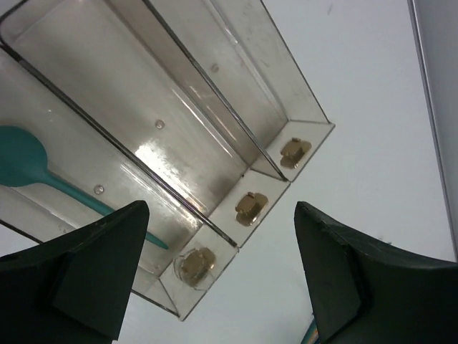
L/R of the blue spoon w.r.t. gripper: left
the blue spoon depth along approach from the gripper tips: 5.6 centimetres
